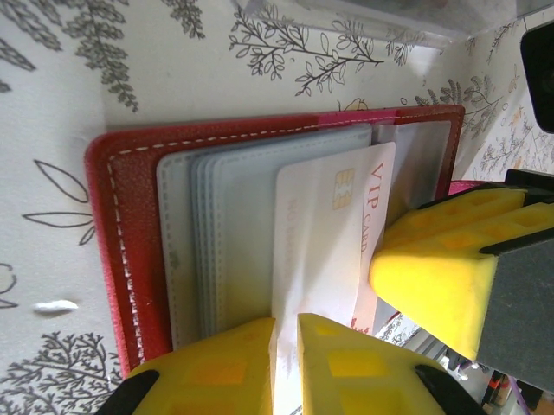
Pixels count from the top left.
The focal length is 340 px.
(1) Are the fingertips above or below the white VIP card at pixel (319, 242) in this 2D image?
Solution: below
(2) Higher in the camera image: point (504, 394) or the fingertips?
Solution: the fingertips
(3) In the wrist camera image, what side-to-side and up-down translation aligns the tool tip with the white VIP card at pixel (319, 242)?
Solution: 1.0 cm to the right; 2.1 cm up
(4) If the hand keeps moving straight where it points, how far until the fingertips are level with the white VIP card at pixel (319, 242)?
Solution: 1.4 cm
